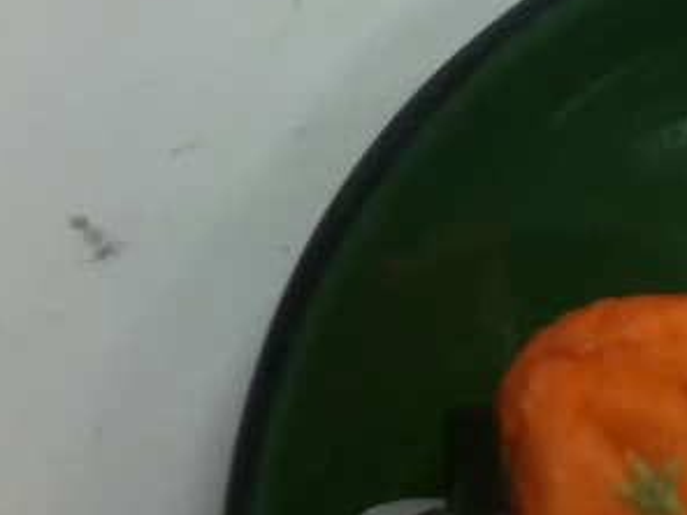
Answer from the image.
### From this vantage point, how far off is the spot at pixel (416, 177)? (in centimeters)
about 21.6 cm

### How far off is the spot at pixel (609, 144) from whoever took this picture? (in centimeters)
about 22.6 cm

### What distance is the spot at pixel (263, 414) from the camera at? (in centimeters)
about 21.0 cm

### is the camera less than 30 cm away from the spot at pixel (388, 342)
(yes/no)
yes

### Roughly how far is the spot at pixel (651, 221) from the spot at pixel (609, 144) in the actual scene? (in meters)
about 0.014 m

